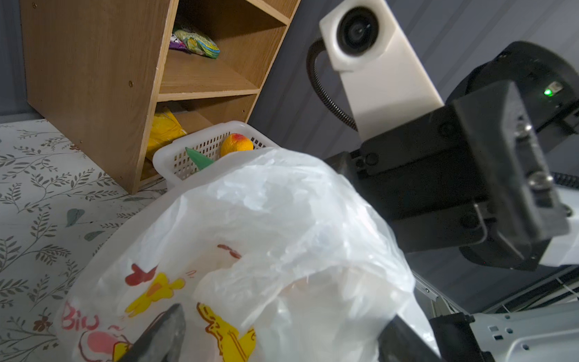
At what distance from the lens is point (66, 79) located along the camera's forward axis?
33.9 centimetres

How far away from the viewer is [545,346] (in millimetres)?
269

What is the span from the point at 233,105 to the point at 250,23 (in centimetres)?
17.6

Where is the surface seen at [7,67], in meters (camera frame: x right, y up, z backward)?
(-0.454, 0.170, -0.349)

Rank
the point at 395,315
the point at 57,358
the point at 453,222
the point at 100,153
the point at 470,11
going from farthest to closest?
the point at 470,11
the point at 100,153
the point at 57,358
the point at 453,222
the point at 395,315

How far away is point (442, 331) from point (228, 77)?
562 mm

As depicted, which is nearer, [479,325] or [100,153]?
[479,325]

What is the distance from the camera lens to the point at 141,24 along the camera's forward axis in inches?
10.40

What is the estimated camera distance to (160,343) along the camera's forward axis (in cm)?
7.3

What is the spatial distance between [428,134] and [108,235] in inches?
15.32

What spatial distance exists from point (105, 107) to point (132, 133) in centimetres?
5.8

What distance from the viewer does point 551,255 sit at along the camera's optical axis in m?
0.203

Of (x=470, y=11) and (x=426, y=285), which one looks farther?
(x=426, y=285)

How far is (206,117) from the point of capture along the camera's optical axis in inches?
25.11

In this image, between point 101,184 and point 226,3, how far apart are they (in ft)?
1.459

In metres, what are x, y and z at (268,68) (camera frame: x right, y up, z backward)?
(-0.050, 0.245, -0.544)

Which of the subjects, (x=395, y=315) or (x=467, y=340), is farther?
(x=467, y=340)

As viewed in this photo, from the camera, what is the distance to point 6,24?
1.061 feet

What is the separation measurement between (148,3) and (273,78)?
0.373 meters

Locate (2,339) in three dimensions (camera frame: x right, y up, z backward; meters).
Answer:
(-0.271, -0.139, -0.202)

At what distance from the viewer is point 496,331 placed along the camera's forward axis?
0.301 metres

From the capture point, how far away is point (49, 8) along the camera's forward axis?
0.306m

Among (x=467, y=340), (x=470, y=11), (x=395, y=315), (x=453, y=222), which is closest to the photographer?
(x=395, y=315)
